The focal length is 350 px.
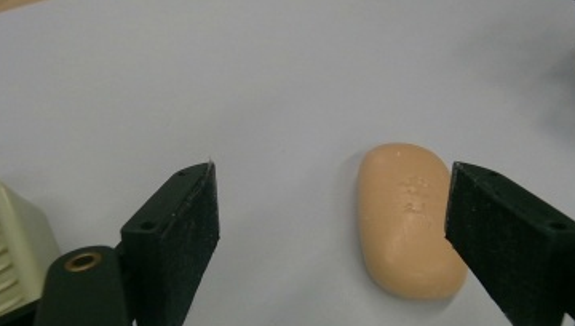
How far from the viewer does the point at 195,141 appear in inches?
8.97

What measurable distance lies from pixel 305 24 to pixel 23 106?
22.5 centimetres

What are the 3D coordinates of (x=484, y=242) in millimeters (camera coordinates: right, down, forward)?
(47, 19, 82)

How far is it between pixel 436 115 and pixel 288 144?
112mm

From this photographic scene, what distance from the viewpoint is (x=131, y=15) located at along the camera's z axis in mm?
307

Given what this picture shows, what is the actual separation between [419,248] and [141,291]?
13.5cm

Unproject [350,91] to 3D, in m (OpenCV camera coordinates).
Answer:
(0.048, -0.054, 0.261)

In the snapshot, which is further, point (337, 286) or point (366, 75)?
point (366, 75)

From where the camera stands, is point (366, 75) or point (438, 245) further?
point (366, 75)

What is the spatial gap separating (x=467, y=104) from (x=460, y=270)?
0.143m

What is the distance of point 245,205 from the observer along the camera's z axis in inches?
7.96

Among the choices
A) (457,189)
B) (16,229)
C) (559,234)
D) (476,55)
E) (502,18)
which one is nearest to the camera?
(559,234)

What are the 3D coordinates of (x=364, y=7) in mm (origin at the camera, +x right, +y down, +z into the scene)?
(74, -148, 328)

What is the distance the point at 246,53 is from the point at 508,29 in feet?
0.803

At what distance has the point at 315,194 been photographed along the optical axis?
0.208 m

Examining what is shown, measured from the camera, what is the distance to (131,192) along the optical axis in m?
0.205

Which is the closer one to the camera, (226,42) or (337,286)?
(337,286)

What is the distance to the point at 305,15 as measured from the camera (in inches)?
12.45

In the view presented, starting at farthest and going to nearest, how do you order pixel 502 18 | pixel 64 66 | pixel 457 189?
pixel 502 18 > pixel 64 66 > pixel 457 189

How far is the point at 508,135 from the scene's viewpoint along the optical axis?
0.790ft

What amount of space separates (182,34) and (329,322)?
248mm

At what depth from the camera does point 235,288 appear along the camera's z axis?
175 millimetres

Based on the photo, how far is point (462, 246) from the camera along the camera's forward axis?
91 millimetres
